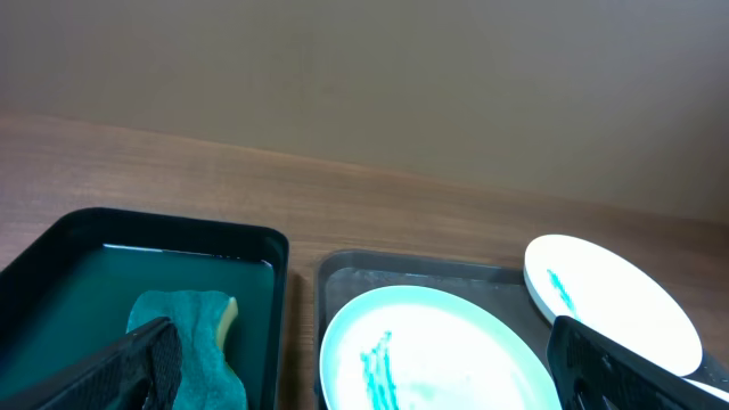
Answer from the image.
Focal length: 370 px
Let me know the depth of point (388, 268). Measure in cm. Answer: Somewhere near 39.8 centimeters.
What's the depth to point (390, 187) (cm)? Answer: 58.2 centimeters, roughly.
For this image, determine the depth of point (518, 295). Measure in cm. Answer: 41.3 centimeters.
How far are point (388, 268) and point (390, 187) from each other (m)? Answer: The distance is about 0.207 meters.
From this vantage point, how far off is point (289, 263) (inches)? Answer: About 14.9 inches.
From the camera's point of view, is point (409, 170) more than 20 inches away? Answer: Yep.
